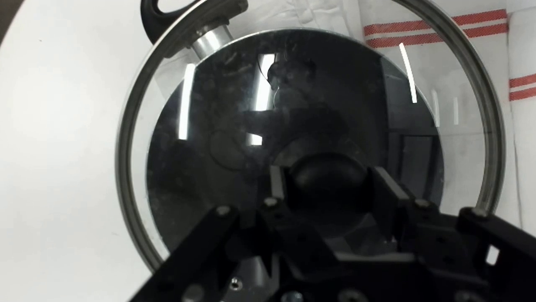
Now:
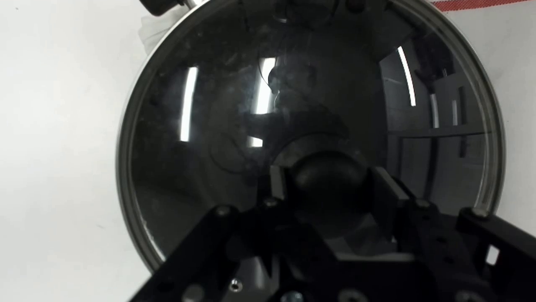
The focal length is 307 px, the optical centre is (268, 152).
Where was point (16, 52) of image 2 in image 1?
[39, 78]
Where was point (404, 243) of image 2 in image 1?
on the gripper
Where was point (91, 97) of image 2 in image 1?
[107, 119]
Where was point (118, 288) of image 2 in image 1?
[130, 289]
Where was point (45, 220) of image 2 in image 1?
[64, 228]
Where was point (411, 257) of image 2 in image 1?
on the gripper
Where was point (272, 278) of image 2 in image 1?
on the gripper
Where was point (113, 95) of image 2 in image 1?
hidden
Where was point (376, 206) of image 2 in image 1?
on the gripper
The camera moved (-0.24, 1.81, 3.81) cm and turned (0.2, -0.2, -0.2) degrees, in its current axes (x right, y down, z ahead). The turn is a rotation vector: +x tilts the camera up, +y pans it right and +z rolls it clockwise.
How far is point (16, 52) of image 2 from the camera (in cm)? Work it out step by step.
In image 1: (39, 78)
Lens distortion: small
With the camera's turn undone = (39, 78) rotated by (-0.2, 0.2, 0.2) degrees = (41, 79)
Disparity in y = 79 - 52 = 27 px
Pixels from centre = 79 - 152 = -73 px
Depth = (focal length * move down - pixels from centre * move ahead) / disparity = (307 * 1.81 - (-73) * 3.81) / 27 = (555.67 - (-278.13)) / 27 = 833.8 / 27 = 30.9 cm
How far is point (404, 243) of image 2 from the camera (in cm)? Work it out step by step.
In image 1: it moves with the camera, so can't triangulate
Estimated depth ~ 12.6 cm
